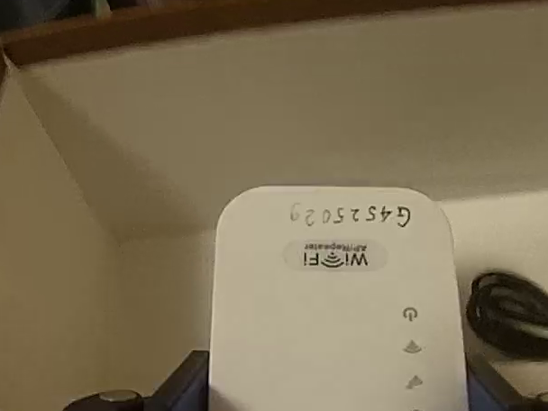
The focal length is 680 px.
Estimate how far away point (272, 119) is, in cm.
21.3
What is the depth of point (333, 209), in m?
0.15
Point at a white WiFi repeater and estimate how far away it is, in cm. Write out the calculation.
Position in the image: (337, 357)
Opposite edges: (209, 367), (464, 370)
Size in the image = √((464 − 209)² + (370 − 367)²) = 255 px
Real size ≈ 5.3 cm
Distance = focal length × real size / size in the image = 680 × 5.3 / 255 = 14.1 cm
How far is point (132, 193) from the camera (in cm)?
23.8
